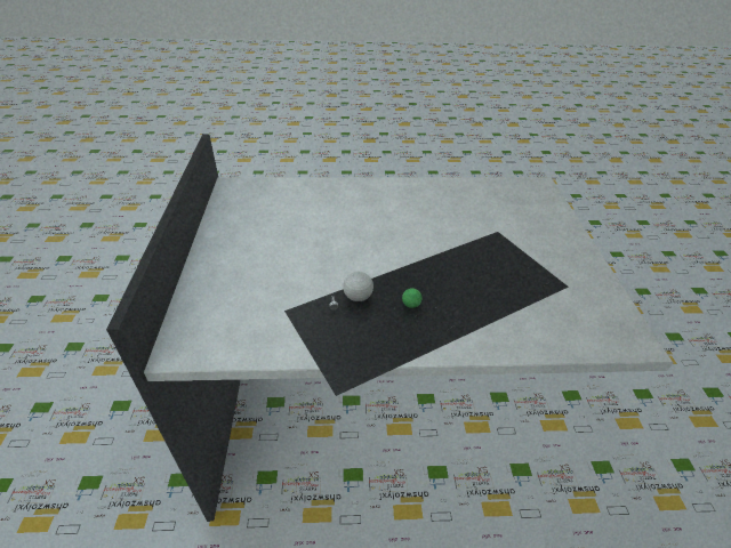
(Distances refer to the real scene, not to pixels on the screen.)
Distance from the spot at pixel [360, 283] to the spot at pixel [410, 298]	4 in
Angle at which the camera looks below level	42°
